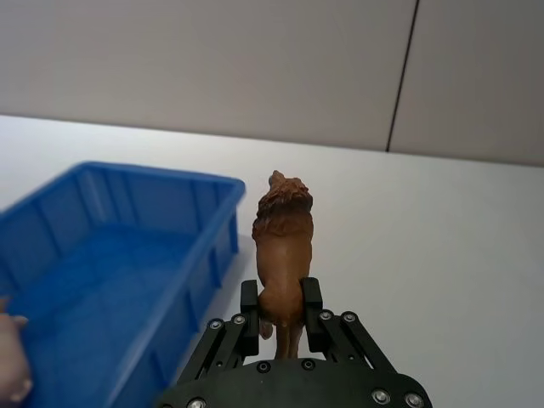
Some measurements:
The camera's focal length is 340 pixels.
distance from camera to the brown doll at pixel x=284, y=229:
17.1 cm
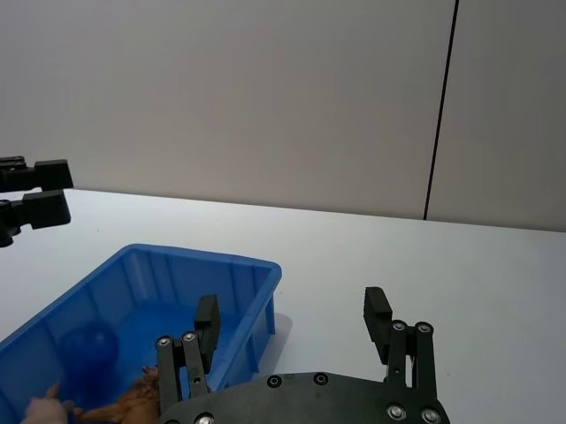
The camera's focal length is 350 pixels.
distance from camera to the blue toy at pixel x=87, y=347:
31.6 cm
